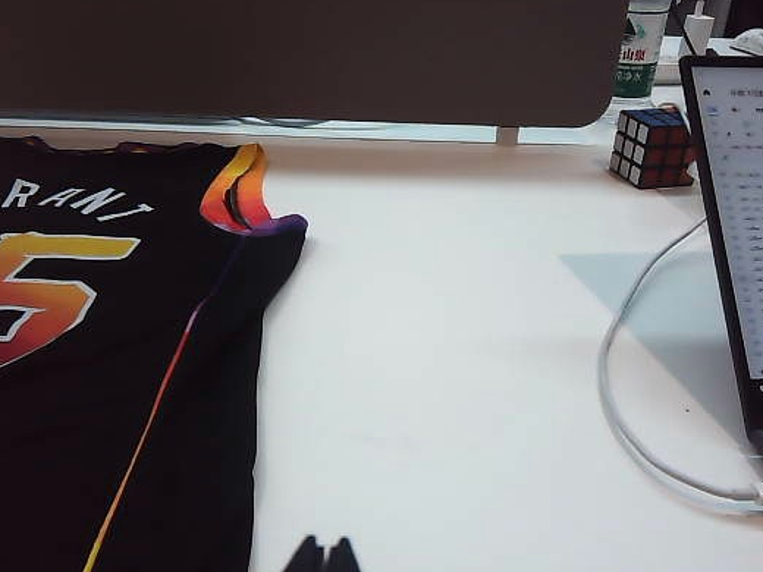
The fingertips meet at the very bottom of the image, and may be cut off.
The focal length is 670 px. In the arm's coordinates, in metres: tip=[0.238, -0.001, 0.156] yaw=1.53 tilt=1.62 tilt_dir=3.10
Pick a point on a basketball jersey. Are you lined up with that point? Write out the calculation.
Basketball jersey: pixel (65, 398)
Going straight down, the gripper lands: below the picture
Offset right in the picture ≈ -0.156 m
Offset up in the picture ≈ 0.204 m
Picture right, in the arm's axes = (cos(yaw), sin(yaw)) = (cos(1.53), sin(1.53)) = (0.041, 0.999)
Picture up, in the arm's axes = (-sin(yaw), cos(yaw)) = (-0.999, 0.041)
Move = offset right × picture right + offset up × picture up = -0.156 × (0.041, 0.999) + 0.204 × (-0.999, 0.041) = (-0.210, -0.147) m
New position = tip + move = (0.238, -0.001) + (-0.210, -0.147) = (0.028, -0.148) m
Length of the move = √((-0.210)² + (-0.147)²) = 0.256 m
Lined up (within 0.02 m)? 0.256 ≥ 0.02, so no
